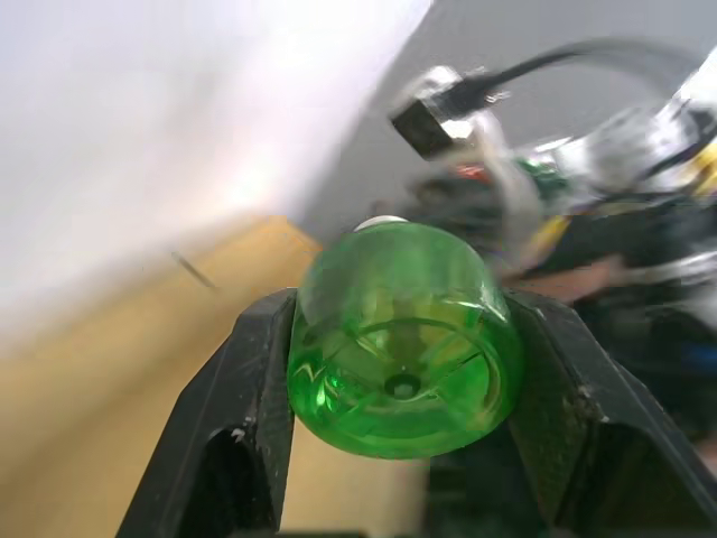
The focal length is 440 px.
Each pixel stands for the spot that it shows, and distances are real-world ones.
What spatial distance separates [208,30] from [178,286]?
0.738 ft

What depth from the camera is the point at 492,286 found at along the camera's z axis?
8.0 centimetres

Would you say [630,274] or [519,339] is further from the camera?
[630,274]

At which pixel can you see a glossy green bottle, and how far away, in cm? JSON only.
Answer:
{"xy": [394, 342], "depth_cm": 7.2}

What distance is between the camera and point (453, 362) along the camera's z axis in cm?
7.5

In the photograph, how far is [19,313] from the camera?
10.39 inches

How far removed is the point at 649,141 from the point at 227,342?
305 mm

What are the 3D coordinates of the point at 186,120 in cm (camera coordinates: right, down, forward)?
(-11.2, -9.5, 28.2)

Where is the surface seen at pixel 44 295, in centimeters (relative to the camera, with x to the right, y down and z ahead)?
(-19.8, 1.7, 27.3)

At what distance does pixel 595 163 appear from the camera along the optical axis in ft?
0.949

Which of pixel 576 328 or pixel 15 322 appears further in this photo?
pixel 15 322

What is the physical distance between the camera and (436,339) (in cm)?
7.2

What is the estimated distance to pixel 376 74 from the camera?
22.39 inches

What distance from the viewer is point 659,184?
0.280 metres

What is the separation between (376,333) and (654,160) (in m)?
0.289

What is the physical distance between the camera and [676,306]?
0.289 metres

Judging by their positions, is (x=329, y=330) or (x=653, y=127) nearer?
(x=329, y=330)

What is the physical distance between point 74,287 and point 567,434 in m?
0.325
